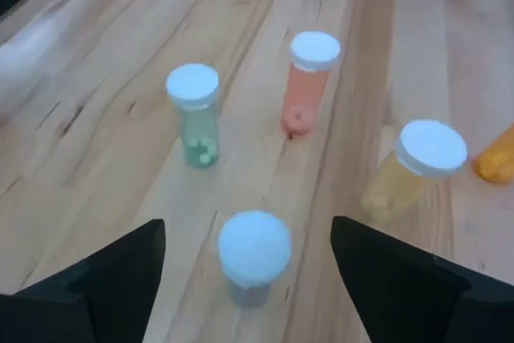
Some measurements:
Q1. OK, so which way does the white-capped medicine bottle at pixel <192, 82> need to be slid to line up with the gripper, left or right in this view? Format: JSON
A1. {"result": "right"}

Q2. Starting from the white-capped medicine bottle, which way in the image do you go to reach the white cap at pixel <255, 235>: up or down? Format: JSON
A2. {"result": "down"}

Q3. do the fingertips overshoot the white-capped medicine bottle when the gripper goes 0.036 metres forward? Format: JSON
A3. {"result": false}

